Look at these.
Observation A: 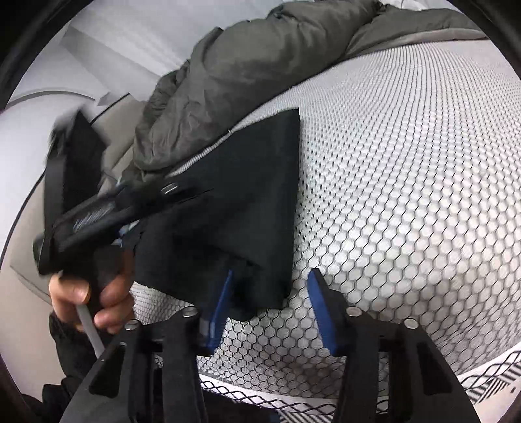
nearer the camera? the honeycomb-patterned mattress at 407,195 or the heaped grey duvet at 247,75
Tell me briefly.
Pretty sure it's the honeycomb-patterned mattress.
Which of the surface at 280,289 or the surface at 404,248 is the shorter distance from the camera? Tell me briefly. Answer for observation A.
The surface at 404,248 is the nearer one.
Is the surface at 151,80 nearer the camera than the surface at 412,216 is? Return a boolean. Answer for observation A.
false
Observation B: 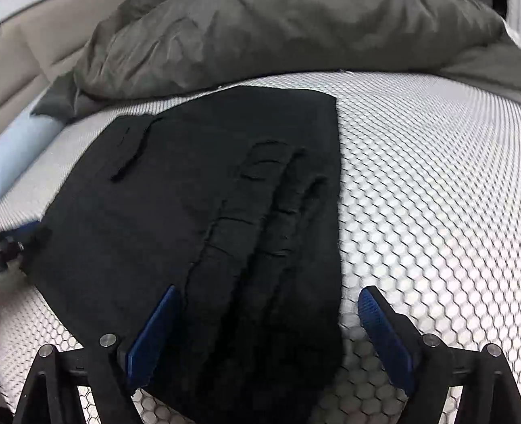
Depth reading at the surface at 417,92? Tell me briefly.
Somewhere near 29.2 centimeters.
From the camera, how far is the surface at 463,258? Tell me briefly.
12.0 centimeters.
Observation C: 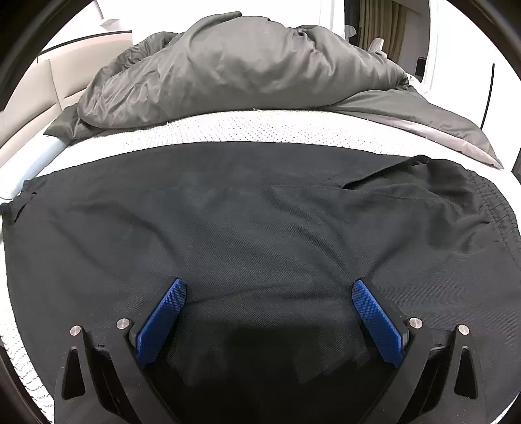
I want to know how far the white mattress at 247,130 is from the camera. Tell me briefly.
32.7 centimeters, roughly.
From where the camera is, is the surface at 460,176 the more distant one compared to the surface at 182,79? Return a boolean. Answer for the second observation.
false
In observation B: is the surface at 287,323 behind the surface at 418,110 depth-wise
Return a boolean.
false
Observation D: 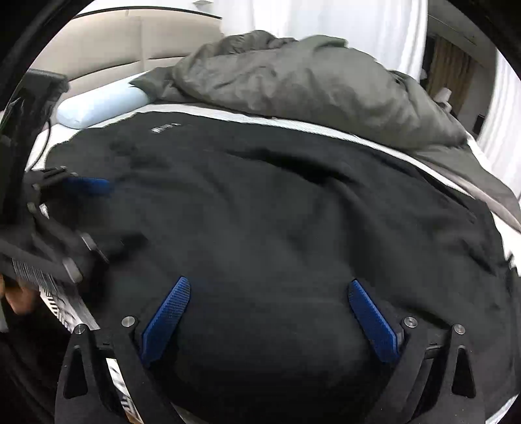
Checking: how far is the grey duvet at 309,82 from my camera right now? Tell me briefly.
Maybe 42.6 centimeters.
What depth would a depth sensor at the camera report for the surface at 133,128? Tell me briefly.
The camera is 33.1 centimeters from the surface at 133,128.
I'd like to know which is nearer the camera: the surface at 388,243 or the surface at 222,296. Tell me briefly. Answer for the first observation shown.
The surface at 222,296 is the nearer one.
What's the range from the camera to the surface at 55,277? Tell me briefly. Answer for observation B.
That's 15.1 centimeters.
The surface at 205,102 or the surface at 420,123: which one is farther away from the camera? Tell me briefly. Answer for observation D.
The farther one is the surface at 205,102.
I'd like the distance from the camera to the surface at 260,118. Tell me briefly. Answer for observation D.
I'd estimate 50.4 centimeters.
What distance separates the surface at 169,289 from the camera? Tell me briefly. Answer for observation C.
I'd say 10.5 centimeters.
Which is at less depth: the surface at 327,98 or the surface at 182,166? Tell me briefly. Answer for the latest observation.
The surface at 182,166, by the look of it.
